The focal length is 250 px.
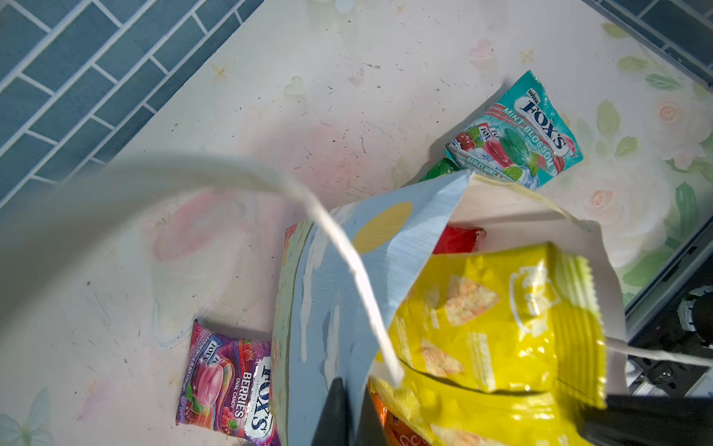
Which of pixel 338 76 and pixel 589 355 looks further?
pixel 338 76

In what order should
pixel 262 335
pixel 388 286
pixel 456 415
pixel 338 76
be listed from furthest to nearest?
pixel 338 76 → pixel 262 335 → pixel 456 415 → pixel 388 286

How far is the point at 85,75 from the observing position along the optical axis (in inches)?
13.82

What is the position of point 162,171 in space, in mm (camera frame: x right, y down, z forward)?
(-309, -115, 420)

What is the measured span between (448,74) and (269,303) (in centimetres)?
43.0

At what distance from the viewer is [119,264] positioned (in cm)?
40.6

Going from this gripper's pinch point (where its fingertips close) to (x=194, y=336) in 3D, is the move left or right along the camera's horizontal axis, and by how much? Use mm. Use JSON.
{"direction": "left", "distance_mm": 214}

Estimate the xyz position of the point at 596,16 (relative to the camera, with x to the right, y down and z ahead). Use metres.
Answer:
(0.376, -0.320, 0.378)

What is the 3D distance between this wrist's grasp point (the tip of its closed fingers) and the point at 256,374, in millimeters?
295

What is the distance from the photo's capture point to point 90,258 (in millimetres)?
412

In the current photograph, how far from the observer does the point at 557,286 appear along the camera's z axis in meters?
0.08

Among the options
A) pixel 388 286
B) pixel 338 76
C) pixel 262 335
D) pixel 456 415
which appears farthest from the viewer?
pixel 338 76

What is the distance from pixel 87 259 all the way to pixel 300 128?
1.322ft

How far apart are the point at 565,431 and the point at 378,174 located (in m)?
0.33

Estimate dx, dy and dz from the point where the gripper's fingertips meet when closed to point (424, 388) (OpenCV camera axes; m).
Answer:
(0.038, 0.014, 0.026)

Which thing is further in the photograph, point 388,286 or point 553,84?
point 553,84

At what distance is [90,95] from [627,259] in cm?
79.3

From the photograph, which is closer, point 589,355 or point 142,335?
point 589,355

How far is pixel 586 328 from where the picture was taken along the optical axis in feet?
0.26

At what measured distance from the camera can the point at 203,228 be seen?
15.69 inches

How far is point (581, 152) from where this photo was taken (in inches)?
14.11

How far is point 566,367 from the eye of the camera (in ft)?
0.28

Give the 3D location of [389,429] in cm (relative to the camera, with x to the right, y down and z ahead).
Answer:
(3.6, 14.3, 20.8)

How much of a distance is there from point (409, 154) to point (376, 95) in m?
0.11

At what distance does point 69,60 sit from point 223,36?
8.77 inches

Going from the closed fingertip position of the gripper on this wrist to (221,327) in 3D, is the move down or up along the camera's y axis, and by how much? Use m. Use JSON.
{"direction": "down", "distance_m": 0.067}

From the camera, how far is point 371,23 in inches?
16.18
